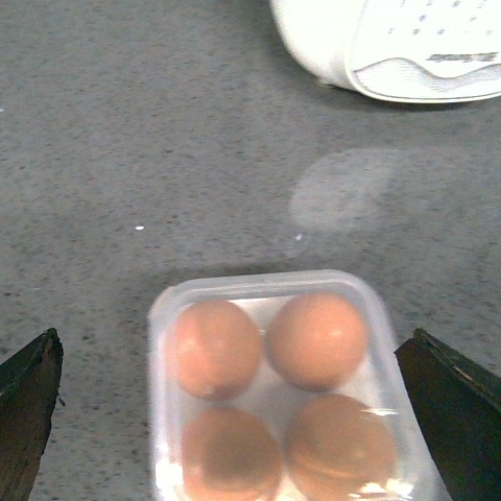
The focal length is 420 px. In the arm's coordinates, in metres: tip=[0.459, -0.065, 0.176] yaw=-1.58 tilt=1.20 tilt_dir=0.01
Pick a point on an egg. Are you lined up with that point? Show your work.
Egg: pixel (318, 333)
Going straight down, the gripper lands at: (217, 422)
Offset right in the image ≈ 0.041 m
Offset up in the image ≈ 0.032 m
Image right, in the arm's axes = (cos(yaw), sin(yaw)) = (cos(-1.58), sin(-1.58)) = (-0.009, -1.000)
Image up, in the arm's axes = (-sin(yaw), cos(yaw)) = (1.000, -0.009)
Move = offset right * image right + offset up * image up = 0.041 * (-0.009, -1.000) + 0.032 * (1.000, -0.009) = (0.032, -0.041) m
New position = tip + move = (0.459, -0.065) + (0.032, -0.041) = (0.491, -0.106) m
Length of the move = sqrt(0.032^2 + (-0.041)^2) = 0.052 m
Lined up (within 0.02 m)? 0.052 >= 0.02, so no
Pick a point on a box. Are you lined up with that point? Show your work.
Box: pixel (279, 409)
Going straight down, the gripper lands at: (217, 422)
Offset right in the image ≈ 0.026 m
Offset up in the image ≈ 0.010 m
Image right, in the arm's axes = (cos(yaw), sin(yaw)) = (cos(-1.58), sin(-1.58)) = (-0.009, -1.000)
Image up, in the arm's axes = (-sin(yaw), cos(yaw)) = (1.000, -0.009)
Move = offset right * image right + offset up * image up = 0.026 * (-0.009, -1.000) + 0.010 * (1.000, -0.009) = (0.010, -0.026) m
New position = tip + move = (0.459, -0.065) + (0.010, -0.026) = (0.469, -0.091) m
Length of the move = sqrt(0.010^2 + (-0.026)^2) = 0.028 m
Lined up (within 0.02 m)? 0.028 >= 0.02, so no
